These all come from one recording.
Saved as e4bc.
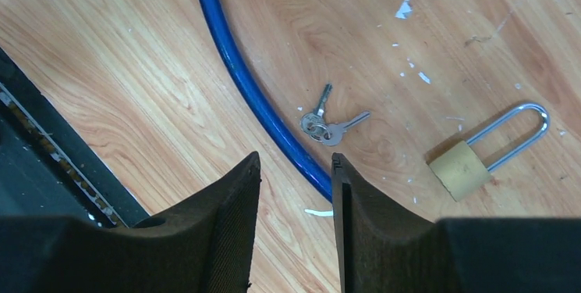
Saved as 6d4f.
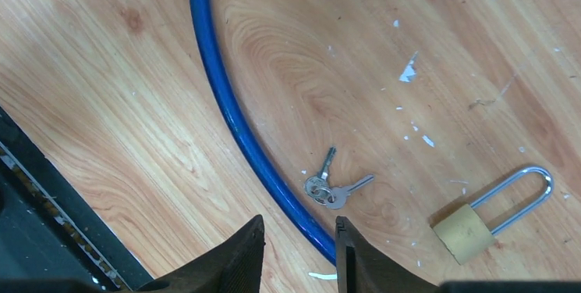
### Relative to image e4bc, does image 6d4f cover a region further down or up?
up

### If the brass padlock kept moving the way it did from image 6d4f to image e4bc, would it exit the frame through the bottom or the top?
the top

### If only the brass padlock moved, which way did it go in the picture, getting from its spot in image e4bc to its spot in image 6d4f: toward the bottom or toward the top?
toward the bottom

